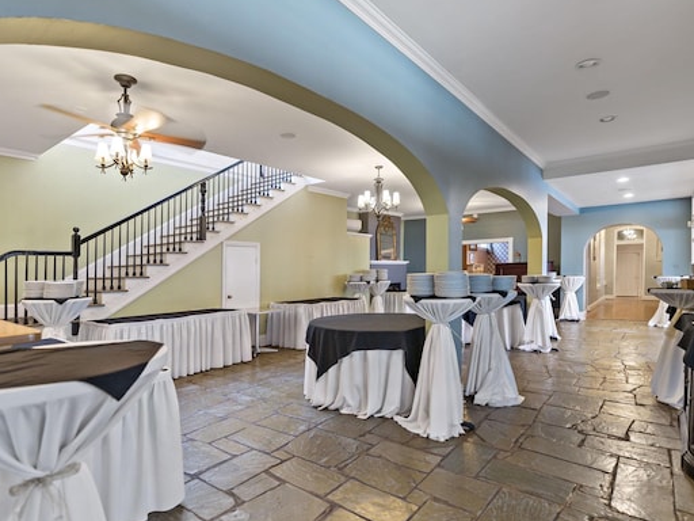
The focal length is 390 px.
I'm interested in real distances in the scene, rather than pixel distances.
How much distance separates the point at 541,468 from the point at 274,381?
303 centimetres

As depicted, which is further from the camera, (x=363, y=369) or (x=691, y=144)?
(x=691, y=144)

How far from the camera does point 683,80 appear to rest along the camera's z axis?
13.7 feet

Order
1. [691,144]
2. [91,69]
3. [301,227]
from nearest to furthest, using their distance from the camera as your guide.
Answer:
1. [91,69]
2. [691,144]
3. [301,227]

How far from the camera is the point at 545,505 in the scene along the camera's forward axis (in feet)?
7.78

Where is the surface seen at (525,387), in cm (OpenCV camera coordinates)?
(203, 145, 469)

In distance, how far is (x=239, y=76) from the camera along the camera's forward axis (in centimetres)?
227

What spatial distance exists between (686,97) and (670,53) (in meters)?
1.33

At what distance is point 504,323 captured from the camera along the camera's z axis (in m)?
6.77

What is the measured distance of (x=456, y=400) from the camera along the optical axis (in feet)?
11.0

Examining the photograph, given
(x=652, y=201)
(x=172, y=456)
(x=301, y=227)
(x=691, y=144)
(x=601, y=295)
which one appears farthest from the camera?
(x=601, y=295)

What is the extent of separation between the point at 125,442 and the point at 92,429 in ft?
3.64

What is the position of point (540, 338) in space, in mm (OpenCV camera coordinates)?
(3171, 1281, 6747)

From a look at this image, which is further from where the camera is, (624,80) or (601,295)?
(601,295)

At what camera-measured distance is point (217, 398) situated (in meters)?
4.22

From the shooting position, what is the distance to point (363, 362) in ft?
12.6

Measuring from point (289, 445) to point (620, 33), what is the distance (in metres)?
4.21

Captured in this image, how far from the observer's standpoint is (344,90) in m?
2.75

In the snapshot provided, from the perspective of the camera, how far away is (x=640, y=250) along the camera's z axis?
1820 cm

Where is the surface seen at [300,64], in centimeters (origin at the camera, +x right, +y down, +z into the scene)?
(-29, -121, 240)

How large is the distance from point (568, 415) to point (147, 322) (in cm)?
467

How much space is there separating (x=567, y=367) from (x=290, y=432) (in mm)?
4169
